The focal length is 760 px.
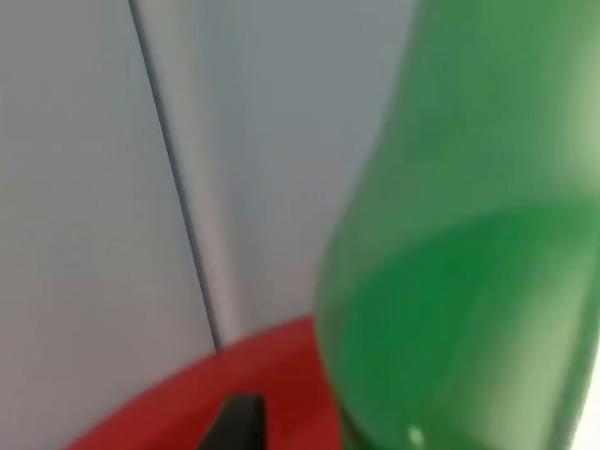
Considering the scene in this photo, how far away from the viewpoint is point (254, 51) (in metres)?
0.245

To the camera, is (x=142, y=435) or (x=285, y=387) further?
(x=285, y=387)

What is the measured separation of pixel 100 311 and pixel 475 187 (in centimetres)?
16.1

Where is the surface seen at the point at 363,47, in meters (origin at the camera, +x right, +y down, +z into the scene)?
(0.023, -0.063, 0.273)

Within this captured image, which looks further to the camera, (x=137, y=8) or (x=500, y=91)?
(x=500, y=91)

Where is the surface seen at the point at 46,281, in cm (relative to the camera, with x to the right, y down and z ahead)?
(-7.7, 1.7, 23.0)

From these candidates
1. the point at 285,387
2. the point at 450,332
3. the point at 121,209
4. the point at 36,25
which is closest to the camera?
the point at 36,25

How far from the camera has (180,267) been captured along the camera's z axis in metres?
0.259

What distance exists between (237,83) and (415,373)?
0.126m

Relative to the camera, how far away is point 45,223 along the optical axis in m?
0.223

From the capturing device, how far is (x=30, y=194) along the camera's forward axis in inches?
8.54

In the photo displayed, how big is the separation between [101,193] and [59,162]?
17 mm

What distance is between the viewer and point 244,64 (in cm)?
24.4

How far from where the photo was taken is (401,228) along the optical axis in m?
0.307

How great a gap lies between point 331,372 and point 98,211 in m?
0.108

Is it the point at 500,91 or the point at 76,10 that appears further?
the point at 500,91

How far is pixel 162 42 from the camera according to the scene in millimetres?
225

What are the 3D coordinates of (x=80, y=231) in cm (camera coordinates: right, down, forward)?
(-6.7, 0.2, 23.1)

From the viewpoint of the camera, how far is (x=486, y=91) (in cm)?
30.9

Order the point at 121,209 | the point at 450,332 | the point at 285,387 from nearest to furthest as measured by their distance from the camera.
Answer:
the point at 121,209, the point at 285,387, the point at 450,332

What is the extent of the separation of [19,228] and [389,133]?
14.5 cm

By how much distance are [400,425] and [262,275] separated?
0.244 ft

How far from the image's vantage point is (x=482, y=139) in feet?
1.032
